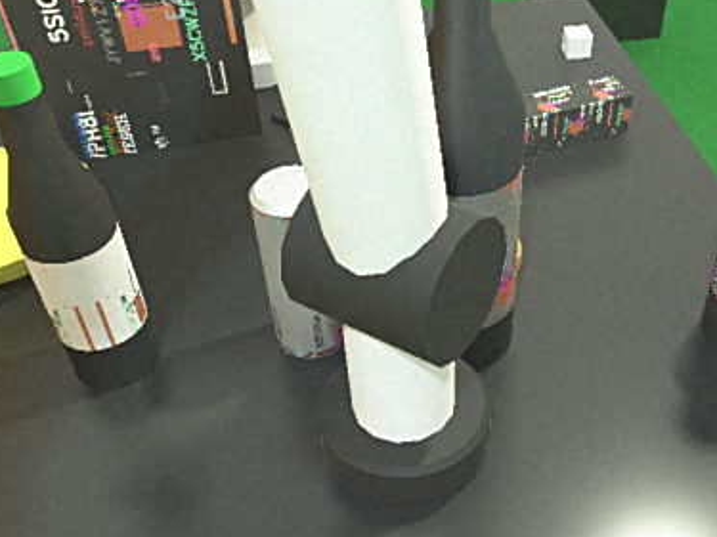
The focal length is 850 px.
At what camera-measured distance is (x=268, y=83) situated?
916mm

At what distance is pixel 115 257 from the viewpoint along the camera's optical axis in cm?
55.2

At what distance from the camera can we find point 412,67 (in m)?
0.34

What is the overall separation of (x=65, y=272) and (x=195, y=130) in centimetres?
33.3

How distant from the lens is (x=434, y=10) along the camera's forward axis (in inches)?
17.99

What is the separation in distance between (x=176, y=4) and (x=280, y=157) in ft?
0.52

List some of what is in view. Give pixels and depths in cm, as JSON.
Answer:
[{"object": "bottle", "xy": [67, 234], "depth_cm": 51.9}]

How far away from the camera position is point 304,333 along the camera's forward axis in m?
0.59

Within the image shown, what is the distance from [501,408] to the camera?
562 millimetres

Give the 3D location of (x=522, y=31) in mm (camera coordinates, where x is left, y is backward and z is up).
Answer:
(-191, -988, 274)

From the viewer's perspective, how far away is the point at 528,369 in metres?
0.59

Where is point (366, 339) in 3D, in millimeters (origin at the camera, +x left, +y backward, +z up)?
(-4, -455, -38)

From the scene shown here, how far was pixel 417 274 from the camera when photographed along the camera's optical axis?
0.40 m

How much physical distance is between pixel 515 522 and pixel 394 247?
0.20 metres
